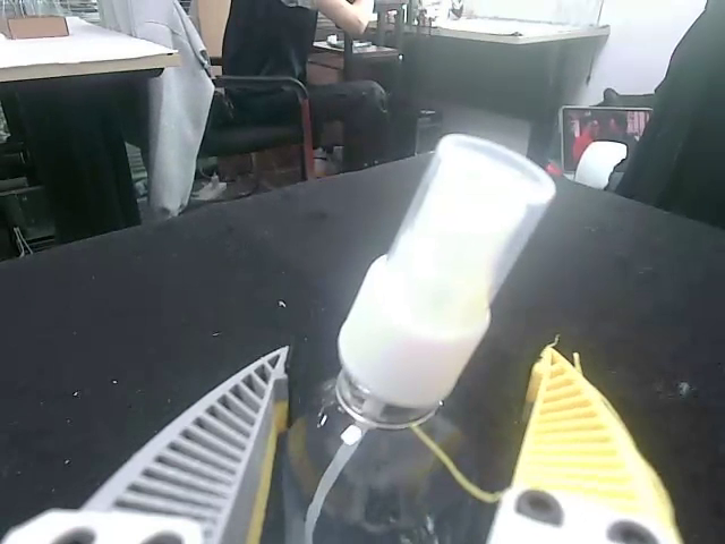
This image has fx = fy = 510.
distance camera to the surface at (493, 377): 25.6 centimeters
straight-line distance the surface at (537, 82) to the surface at (463, 48): 31.1 centimeters
depth to the surface at (160, 66): 96.5 centimeters
sensor-to-surface at (463, 48) distance: 201.0 centimeters
viewer distance to the surface at (135, 416): 22.9 centimeters
